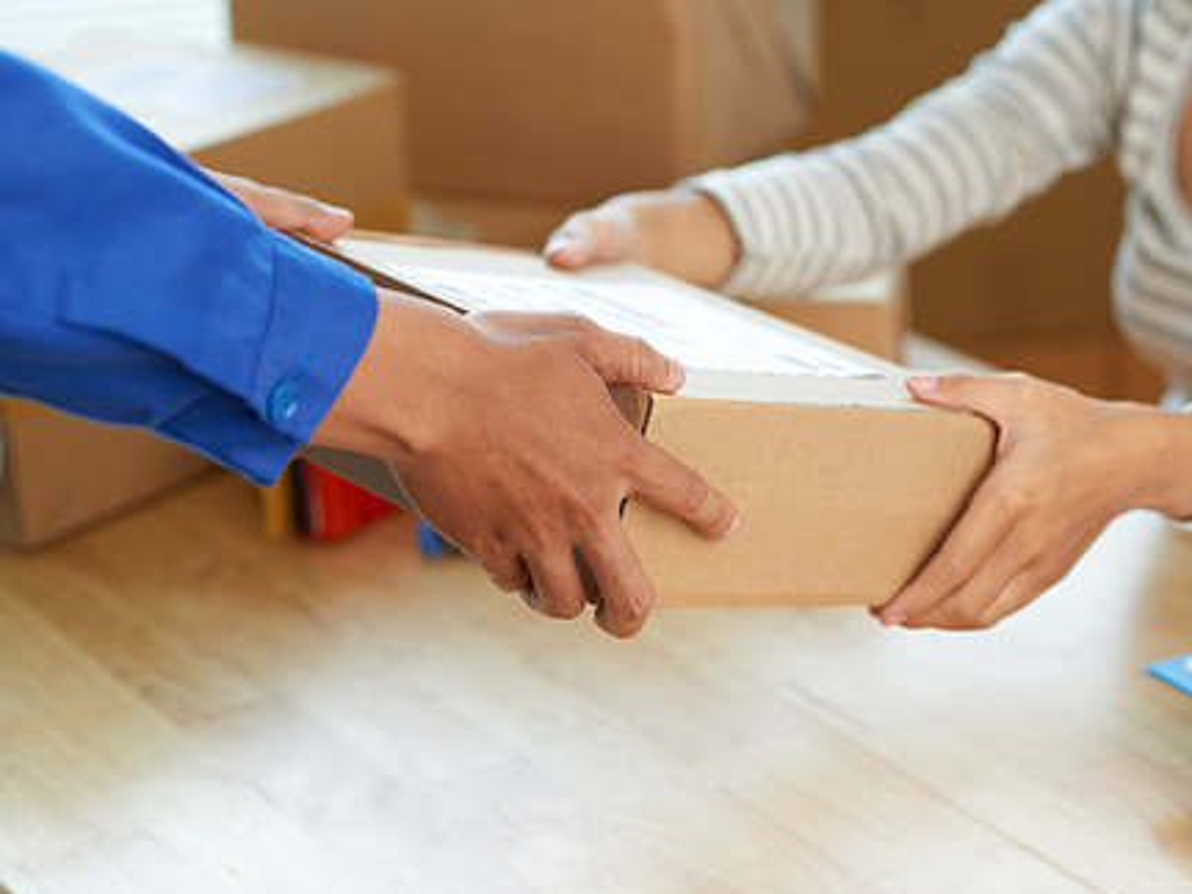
**Depth-wise, how much farther is pixel (1162, 89) than the brown parcel at (773, 463)? Use m.**
0.472m, approximately.

**Now find how far the brown parcel at (773, 463) is from the white label on box at (648, 322). Use m.**
Roughly 0.119m.

**Does the white label on box at (648, 322) fall at a range of less than 0.6m from the camera?**
No.

